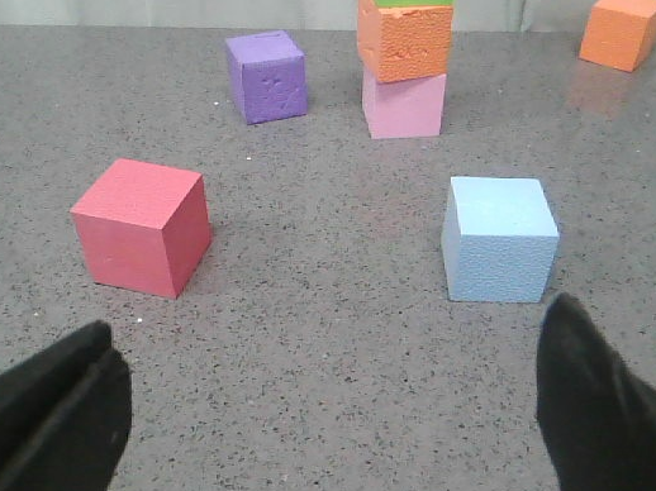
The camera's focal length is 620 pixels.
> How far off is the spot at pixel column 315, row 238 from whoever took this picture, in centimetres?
45.5 cm
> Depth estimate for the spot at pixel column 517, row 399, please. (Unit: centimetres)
35.1 cm
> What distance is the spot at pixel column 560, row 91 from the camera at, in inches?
24.7 in
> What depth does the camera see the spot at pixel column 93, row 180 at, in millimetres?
511 mm
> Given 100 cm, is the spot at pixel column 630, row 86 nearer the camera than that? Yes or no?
yes
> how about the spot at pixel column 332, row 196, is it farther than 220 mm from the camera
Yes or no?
yes
